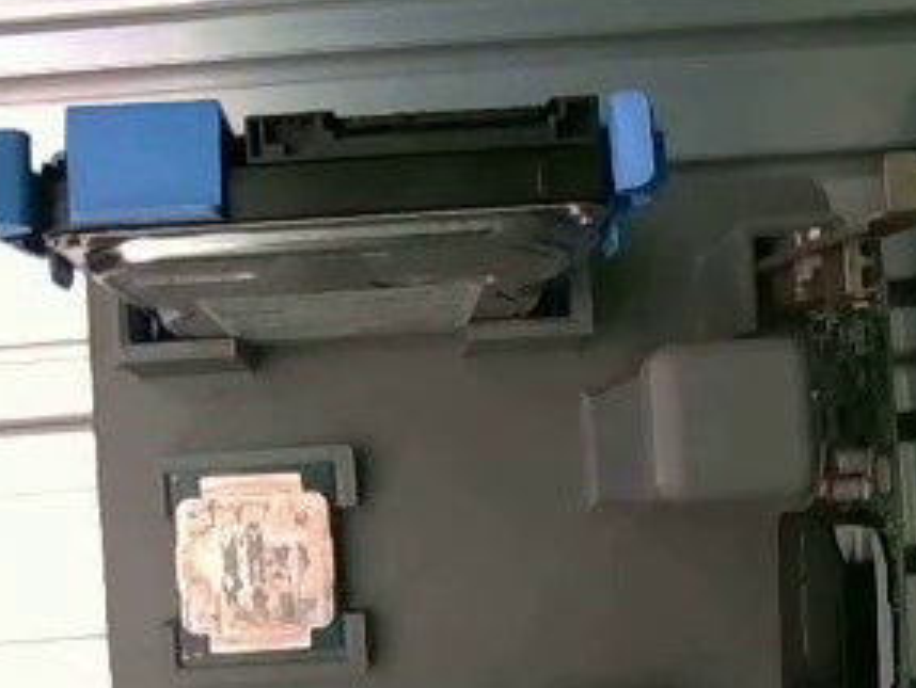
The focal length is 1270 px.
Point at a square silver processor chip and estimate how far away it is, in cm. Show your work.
Pixel: (257, 526)
Opposite edges: (254, 475), (254, 651)
Span in pixels = 651 − 475 = 176 px
Real span ≈ 4.9 cm
Depth = focal length × real span ÷ span in pixels = 1270 × 4.9 ÷ 176 = 35.4 cm
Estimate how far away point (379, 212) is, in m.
0.218
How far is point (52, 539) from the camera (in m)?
0.370
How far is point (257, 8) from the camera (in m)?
0.372
